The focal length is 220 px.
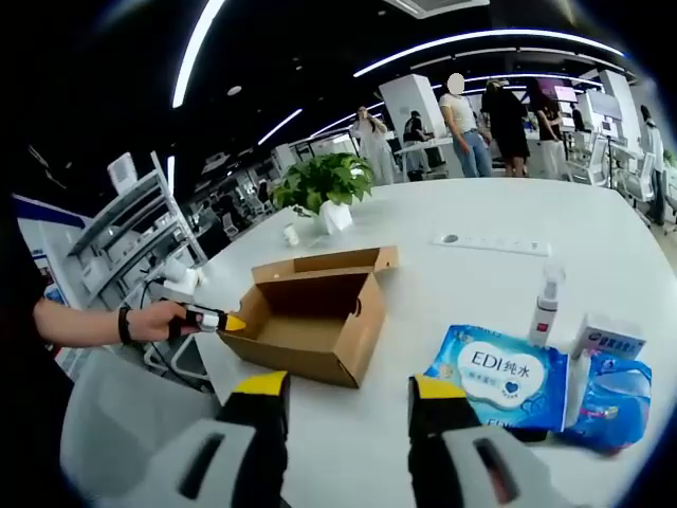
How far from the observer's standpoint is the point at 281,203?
0.75 m

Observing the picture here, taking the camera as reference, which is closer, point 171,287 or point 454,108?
point 171,287

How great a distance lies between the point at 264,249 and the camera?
3.381 ft

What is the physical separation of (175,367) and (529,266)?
4.237 ft

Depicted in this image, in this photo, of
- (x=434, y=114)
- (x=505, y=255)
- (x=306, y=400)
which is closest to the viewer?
(x=306, y=400)

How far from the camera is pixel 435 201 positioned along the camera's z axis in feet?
2.46

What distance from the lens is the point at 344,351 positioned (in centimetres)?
25.0

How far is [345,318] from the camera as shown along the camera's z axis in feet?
1.35

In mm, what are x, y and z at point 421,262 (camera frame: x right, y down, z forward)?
(161, -20, 472)

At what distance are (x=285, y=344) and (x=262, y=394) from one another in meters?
0.35

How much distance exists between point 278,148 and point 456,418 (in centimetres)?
664.5

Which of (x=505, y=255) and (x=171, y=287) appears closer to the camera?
(x=171, y=287)

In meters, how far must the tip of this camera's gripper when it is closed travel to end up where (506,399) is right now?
0.17

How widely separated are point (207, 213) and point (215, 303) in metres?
5.12

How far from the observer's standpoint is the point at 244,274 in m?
0.85

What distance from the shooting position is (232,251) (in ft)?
4.42

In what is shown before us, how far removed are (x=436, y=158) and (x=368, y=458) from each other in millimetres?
4603

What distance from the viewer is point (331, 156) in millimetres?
703

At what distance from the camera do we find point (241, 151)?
4723 mm

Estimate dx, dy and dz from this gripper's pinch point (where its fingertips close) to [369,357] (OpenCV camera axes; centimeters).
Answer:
(2.0, 7.0, 18.3)

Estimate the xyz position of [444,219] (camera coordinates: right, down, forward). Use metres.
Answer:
(0.286, -0.156, 0.606)

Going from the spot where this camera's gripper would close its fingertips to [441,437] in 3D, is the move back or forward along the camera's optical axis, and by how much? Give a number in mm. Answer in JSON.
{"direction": "back", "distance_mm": 74}

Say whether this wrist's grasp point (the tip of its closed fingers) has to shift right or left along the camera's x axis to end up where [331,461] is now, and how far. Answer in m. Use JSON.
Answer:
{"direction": "left", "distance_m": 0.031}

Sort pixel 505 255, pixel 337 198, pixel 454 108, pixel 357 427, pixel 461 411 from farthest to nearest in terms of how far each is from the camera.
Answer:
1. pixel 454 108
2. pixel 337 198
3. pixel 505 255
4. pixel 357 427
5. pixel 461 411

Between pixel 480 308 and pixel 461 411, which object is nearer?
pixel 461 411

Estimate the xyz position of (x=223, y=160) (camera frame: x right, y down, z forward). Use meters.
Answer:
(-3.073, -2.761, 4.372)

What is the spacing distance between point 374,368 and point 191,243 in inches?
89.56
